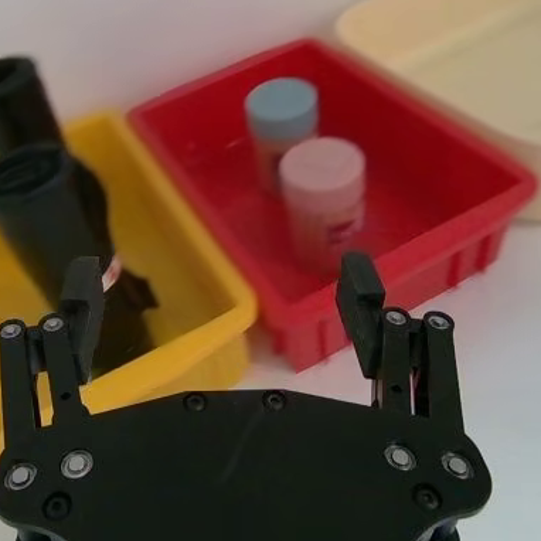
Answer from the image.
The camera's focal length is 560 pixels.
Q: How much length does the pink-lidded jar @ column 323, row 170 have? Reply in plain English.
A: About 9.0 cm, I think.
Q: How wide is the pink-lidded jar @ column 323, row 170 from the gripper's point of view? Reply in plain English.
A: Around 4.7 cm, I'd say.
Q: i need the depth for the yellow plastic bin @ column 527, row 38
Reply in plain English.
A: About 54.6 cm.
